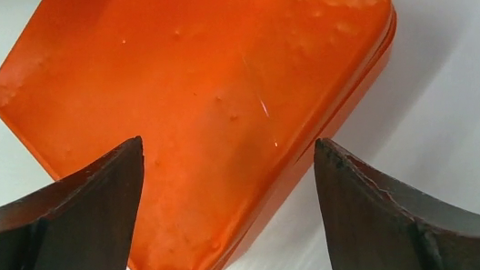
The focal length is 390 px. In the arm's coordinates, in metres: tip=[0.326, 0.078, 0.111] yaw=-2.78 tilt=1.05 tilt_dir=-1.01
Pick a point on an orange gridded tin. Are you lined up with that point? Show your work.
Orange gridded tin: at (205, 40)
Going straight down, the gripper lands at: (253, 146)
Offset right in the image ≈ -0.025 m
Offset up in the image ≈ 0.053 m
Image right, in the arm's axes = (cos(yaw), sin(yaw)) = (cos(-2.78), sin(-2.78)) = (-0.935, -0.354)
Image up, in the arm's axes = (-sin(yaw), cos(yaw)) = (0.354, -0.935)
Move = offset right × image right + offset up × image up = -0.025 × (-0.935, -0.354) + 0.053 × (0.354, -0.935) = (0.042, -0.041) m
Target = tip + move = (0.326, 0.078) + (0.042, -0.041) = (0.368, 0.037) m
Distance to move = √(0.042² + (-0.041)²) = 0.059 m
Lined up (within 0.02 m)? 0.059 ≥ 0.02, so no
